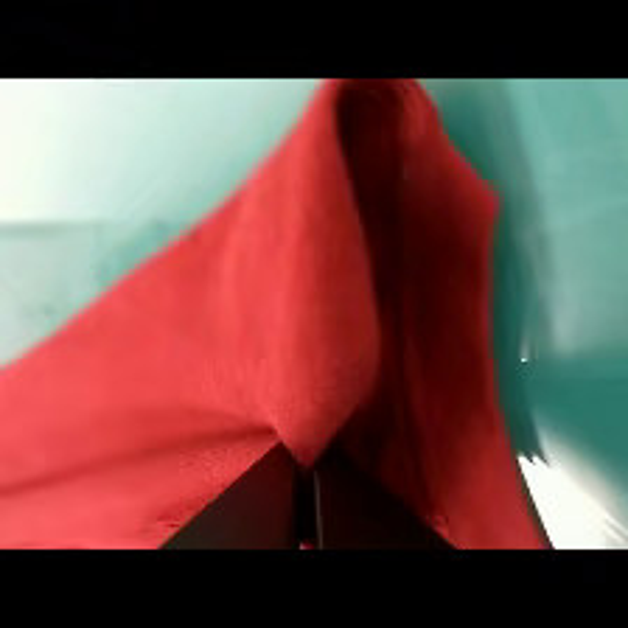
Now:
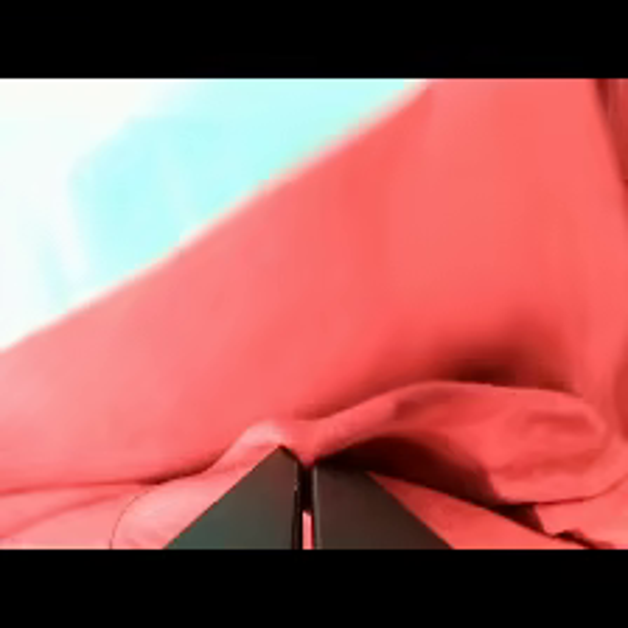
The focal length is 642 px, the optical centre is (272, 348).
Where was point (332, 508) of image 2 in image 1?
on the gripper
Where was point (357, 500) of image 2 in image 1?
on the gripper
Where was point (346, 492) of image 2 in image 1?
on the gripper
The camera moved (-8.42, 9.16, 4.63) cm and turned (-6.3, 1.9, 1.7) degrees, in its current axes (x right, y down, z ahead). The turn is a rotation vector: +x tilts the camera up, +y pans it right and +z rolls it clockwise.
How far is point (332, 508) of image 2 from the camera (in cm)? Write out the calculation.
In image 1: it moves with the camera, so can't triangulate
Depth ≈ 14.4 cm
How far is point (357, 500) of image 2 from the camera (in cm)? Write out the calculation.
In image 1: it moves with the camera, so can't triangulate
Depth ≈ 14.6 cm
